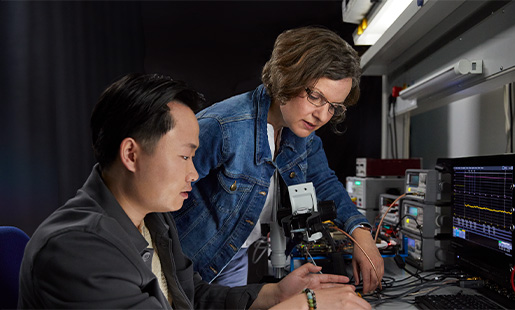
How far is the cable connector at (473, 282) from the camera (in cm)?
136.6
